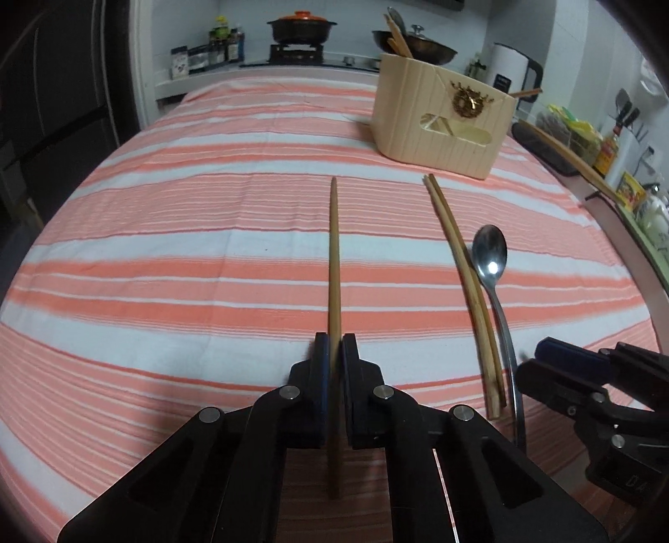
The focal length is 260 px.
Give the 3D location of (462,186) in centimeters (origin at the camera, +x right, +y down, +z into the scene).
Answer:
(14.9, -10.3, 25.5)

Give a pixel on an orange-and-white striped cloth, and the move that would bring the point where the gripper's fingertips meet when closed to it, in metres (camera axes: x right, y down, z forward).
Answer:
(167, 250), offset (-0.115, -0.053, 0.023)

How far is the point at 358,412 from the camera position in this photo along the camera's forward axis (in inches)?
2.78

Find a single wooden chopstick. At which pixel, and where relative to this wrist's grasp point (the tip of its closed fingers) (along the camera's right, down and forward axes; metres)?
[333,250], offset (0.001, -0.052, 0.037)

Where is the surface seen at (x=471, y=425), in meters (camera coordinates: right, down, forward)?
(0.040, 0.042, 0.057)

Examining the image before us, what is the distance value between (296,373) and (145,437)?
86mm

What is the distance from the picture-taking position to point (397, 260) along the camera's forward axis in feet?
0.55

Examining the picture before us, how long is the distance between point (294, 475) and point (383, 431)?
5.3 cm

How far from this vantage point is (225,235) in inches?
6.58

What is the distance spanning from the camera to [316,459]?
0.295 ft

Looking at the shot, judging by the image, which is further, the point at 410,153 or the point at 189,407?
the point at 410,153

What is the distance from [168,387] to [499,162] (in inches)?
19.88

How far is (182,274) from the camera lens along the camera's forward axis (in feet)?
0.47

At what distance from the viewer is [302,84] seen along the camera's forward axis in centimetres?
49.7

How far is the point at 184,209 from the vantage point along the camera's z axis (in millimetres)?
182

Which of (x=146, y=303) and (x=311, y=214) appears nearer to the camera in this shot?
(x=146, y=303)

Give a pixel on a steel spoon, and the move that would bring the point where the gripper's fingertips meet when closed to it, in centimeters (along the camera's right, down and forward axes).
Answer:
(491,259), offset (11.2, -4.7, 2.5)

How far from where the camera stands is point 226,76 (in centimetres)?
49.0

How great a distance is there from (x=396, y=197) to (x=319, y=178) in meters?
0.07

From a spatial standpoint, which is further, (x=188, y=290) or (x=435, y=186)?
(x=435, y=186)
